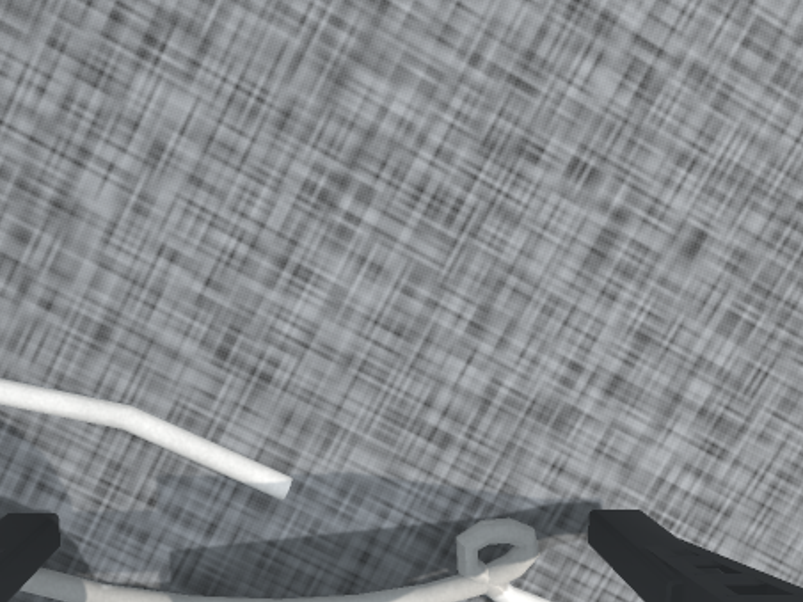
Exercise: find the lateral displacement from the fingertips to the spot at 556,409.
right 47 mm
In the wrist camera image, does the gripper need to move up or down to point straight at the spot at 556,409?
up
